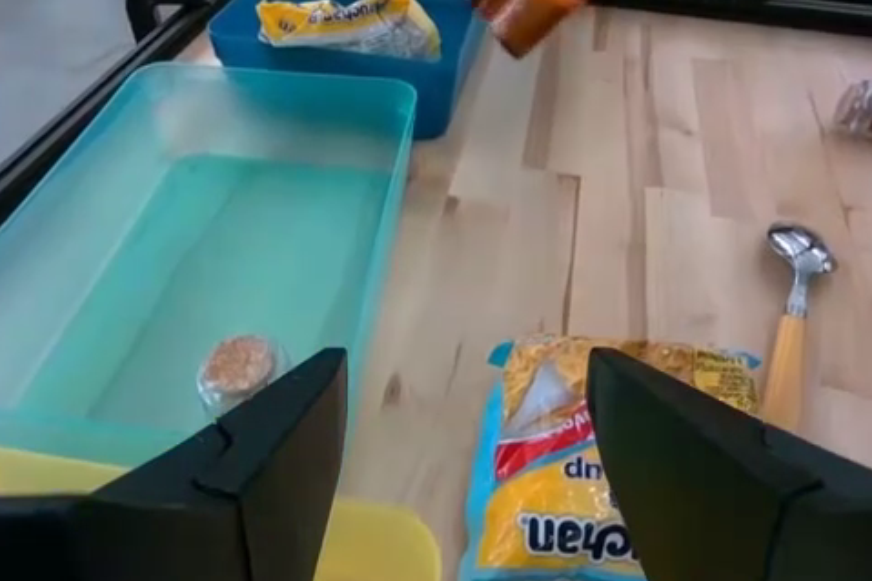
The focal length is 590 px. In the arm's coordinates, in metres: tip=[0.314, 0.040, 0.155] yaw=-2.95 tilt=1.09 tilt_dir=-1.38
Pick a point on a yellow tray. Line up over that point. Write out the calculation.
Yellow tray: pixel (379, 554)
Going straight down, the gripper lands at: (448, 563)
Offset right in the picture ≈ -0.025 m
Offset up in the picture ≈ 0.011 m
Picture right, in the arm's axes = (cos(yaw), sin(yaw)) = (cos(-2.95), sin(-2.95)) = (-0.982, -0.190)
Picture up, in the arm's axes = (-sin(yaw), cos(yaw)) = (0.190, -0.982)
Move = offset right * picture right + offset up * picture up = -0.025 * (-0.982, -0.190) + 0.011 * (0.190, -0.982) = (0.027, -0.006) m
New position = tip + move = (0.314, 0.040) + (0.027, -0.006) = (0.341, 0.034) m
Distance to move = sqrt(0.027^2 + (-0.006)^2) = 0.028 m
Lined up before moving (within 0.02 m)? 0.028 >= 0.02, so no
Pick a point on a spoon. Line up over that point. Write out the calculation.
Spoon: pixel (796, 243)
Going straight down, the gripper lands at: (448, 563)
Offset right in the picture ≈ 0.221 m
Offset up in the picture ≈ 0.195 m
Picture right, in the arm's axes = (cos(yaw), sin(yaw)) = (cos(-2.95), sin(-2.95)) = (-0.982, -0.190)
Picture up, in the arm's axes = (-sin(yaw), cos(yaw)) = (0.190, -0.982)
Move = offset right * picture right + offset up * picture up = 0.221 * (-0.982, -0.190) + 0.195 * (0.190, -0.982) = (-0.180, -0.233) m
New position = tip + move = (0.314, 0.040) + (-0.180, -0.233) = (0.134, -0.193) m
Distance to move = sqrt((-0.180)^2 + (-0.233)^2) = 0.294 m
Lined up before moving (within 0.02 m)? 0.294 >= 0.02, so no
